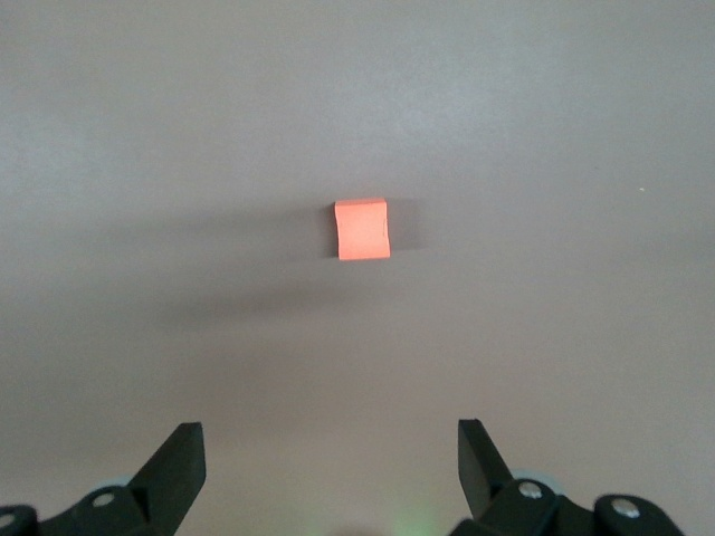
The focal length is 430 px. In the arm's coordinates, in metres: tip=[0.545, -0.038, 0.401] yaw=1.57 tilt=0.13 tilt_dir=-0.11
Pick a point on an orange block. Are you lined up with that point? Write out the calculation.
Orange block: at (362, 230)
Going straight down, the gripper lands at: (352, 247)
Gap right in the picture ≈ 0.013 m
Gap up in the picture ≈ 0.019 m
Picture right, in the arm's axes = (cos(yaw), sin(yaw)) = (cos(1.57), sin(1.57)) = (0.001, 1.000)
Picture up, in the arm's axes = (-sin(yaw), cos(yaw)) = (-1.000, 0.001)
Move = gap right * picture right + gap up * picture up = 0.013 * (0.001, 1.000) + 0.019 * (-1.000, 0.001) = (-0.019, 0.013) m
Target = tip + move = (0.545, -0.038) + (-0.019, 0.013) = (0.526, -0.025) m
Length of the move = sqrt((-0.019)^2 + 0.013^2) = 0.023 m
Lined up (within 0.02 m)? 0.023 >= 0.02, so no
